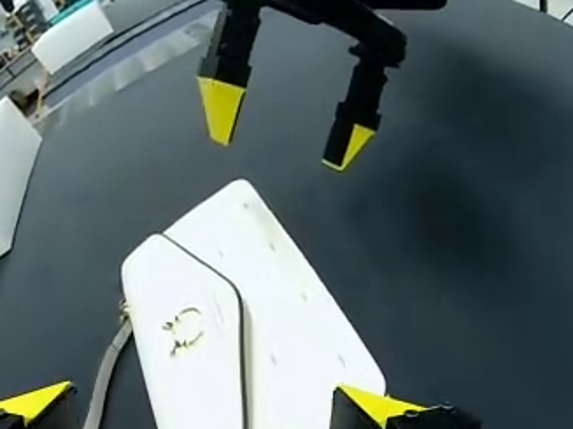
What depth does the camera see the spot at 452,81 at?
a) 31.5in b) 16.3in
b)
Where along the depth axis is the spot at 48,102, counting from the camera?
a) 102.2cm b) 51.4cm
a)
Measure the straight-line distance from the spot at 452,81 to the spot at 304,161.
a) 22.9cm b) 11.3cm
a)
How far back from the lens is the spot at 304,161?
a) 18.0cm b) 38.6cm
b)
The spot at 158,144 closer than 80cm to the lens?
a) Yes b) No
a)
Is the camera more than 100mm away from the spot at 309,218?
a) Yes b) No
a)
